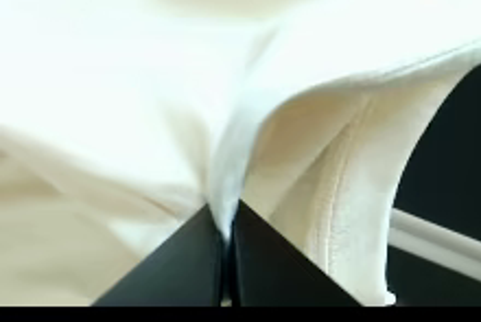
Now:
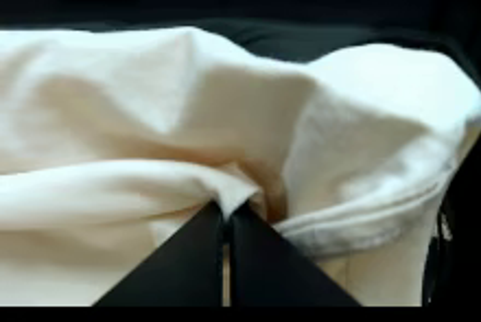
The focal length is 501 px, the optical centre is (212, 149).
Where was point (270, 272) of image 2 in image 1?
on the gripper
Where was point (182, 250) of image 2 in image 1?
on the gripper
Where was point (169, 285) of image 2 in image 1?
on the gripper
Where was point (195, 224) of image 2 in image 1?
on the gripper
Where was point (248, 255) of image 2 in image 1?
on the gripper
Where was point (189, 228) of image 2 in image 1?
on the gripper
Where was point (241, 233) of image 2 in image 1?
on the gripper
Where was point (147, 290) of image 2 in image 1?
on the gripper
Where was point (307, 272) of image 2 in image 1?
on the gripper
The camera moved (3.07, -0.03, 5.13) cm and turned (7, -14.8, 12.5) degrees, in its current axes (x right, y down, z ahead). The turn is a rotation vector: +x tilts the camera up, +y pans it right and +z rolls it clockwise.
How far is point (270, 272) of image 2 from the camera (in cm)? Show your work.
Match in image 1: it moves with the camera, so can't triangulate
Depth by eye ≈ 11.1 cm
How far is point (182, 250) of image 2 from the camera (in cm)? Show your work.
Match in image 1: it moves with the camera, so can't triangulate
Depth by eye ≈ 12.1 cm
